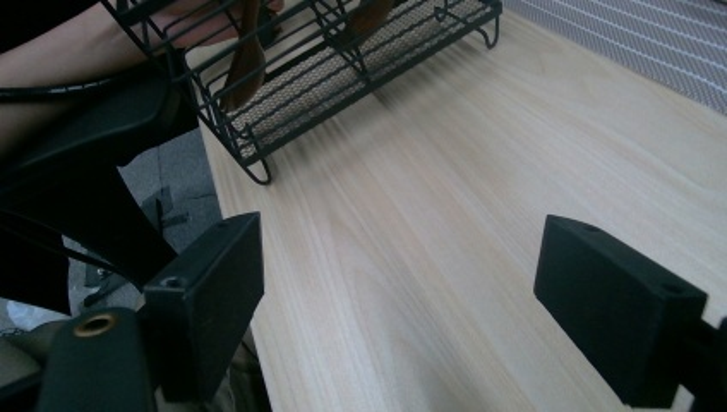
Determine whether pixel column 295, row 40 or pixel column 328, row 258 is closer to the camera.
[A] pixel column 295, row 40
[B] pixel column 328, row 258
-> B
How far away does pixel column 347, row 395 sit from the point where this was shot?
[A] 17.4 cm
[B] 69.3 cm
[C] 34.7 cm
[D] 8.7 cm
-> A
Depth ordering question: pixel column 559, row 224 in front of pixel column 371, row 349 relative to the camera?
[A] Yes
[B] No
-> A
Is pixel column 599, row 347 less than 3.7 cm away from where the picture was taken?
[A] Yes
[B] No
-> B
Can you tell how far pixel column 619, row 368 is from the camera?
[A] 3.4 cm
[B] 7.2 cm
-> B
What distance is there between pixel column 559, row 224 and pixel column 371, row 349?
[A] 12.0 cm
[B] 17.3 cm
-> A
How far from pixel column 295, row 40 is pixel column 347, row 395?
[A] 96.0 cm
[B] 18.8 cm
[C] 55.8 cm
[D] 32.4 cm
-> D
